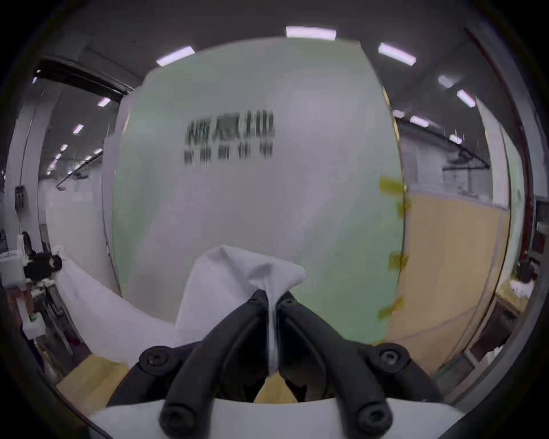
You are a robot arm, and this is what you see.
Question: Distance of the spot at pixel 363,136 from the lens, in cm? No need to be exact. Answer in JSON.
Answer: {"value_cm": 44}

Question: Please tell me the depth of the spot at pixel 155,206 as seen from the camera. Report lengths in cm. No need to be exact. Answer in JSON.
Answer: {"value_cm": 48}

Question: Please tell me the depth of the spot at pixel 156,215 as seen from the camera. Report lengths in cm. No need to be exact. Answer in JSON.
Answer: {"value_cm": 48}

